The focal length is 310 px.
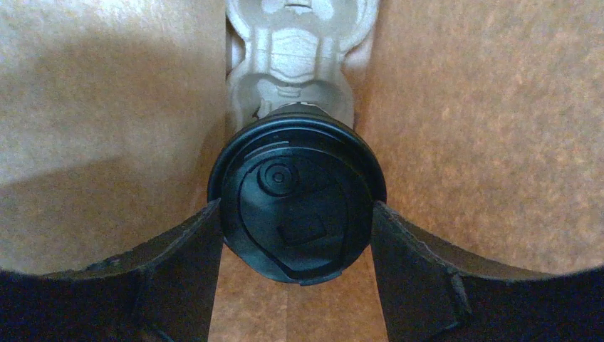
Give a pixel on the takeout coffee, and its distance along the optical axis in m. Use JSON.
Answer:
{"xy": [297, 206], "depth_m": 0.126}

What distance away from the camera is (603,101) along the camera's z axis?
0.345 feet

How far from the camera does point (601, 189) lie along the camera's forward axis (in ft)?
0.334

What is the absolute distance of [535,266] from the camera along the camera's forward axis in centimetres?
11.2

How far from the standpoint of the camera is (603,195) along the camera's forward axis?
10.1 centimetres

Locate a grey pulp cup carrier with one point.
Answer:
(299,50)
